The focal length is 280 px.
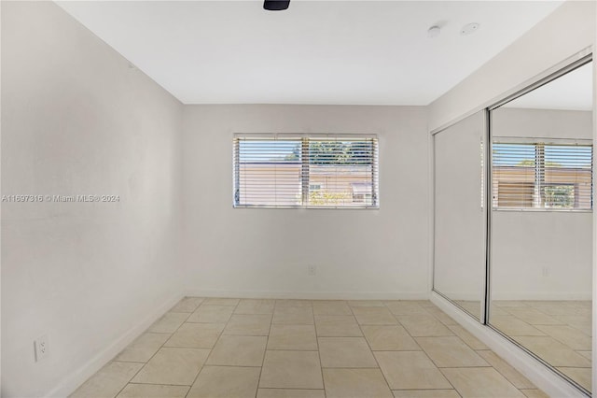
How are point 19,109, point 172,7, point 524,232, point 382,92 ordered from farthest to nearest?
1. point 382,92
2. point 524,232
3. point 172,7
4. point 19,109

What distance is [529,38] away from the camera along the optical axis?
2.03m

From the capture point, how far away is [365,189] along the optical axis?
3693 mm

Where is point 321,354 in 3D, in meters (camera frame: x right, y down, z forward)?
(0.19, 1.31, 2.36)

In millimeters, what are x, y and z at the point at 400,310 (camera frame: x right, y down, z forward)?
(1207, 1317, 3309)

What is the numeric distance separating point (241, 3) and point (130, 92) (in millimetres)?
1442

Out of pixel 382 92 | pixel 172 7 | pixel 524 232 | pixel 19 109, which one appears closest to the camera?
pixel 19 109

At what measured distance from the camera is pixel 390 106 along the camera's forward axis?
364 cm

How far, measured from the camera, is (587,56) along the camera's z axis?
1661mm

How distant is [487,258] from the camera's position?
8.46ft

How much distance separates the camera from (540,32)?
76.3 inches

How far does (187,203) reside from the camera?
12.1ft

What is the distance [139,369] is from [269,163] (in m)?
2.50

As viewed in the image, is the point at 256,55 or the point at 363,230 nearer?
the point at 256,55

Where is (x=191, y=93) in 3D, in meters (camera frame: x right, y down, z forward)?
(-1.26, -1.24, 3.30)

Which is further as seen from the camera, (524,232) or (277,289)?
(277,289)

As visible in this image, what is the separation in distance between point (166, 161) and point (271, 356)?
239 cm

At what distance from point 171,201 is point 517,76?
3.58m

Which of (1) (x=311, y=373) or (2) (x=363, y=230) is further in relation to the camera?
(2) (x=363, y=230)

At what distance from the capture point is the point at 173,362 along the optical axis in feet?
7.34

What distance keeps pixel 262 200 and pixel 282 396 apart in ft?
7.48

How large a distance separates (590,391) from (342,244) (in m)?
2.36

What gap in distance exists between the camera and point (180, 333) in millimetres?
2723
